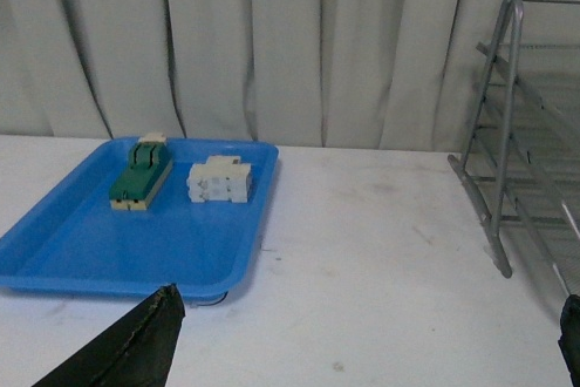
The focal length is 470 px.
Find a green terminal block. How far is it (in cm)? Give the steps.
Pixel: (138, 184)
Opposite edges: (128, 166), (162, 184)
Span in pixels = sqrt((162 - 128)^2 + (184 - 166)^2) = 38 px
Real span ≈ 5.2 cm
Depth = focal length * real span / span in pixels = 470 * 5.2 / 38 = 64.3 cm
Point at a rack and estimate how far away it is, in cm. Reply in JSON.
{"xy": [565, 121], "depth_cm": 38.7}
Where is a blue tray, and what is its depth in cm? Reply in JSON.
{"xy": [73, 244], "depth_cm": 53.2}
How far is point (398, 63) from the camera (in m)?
0.649
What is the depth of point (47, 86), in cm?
70.4
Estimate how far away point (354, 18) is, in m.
0.620
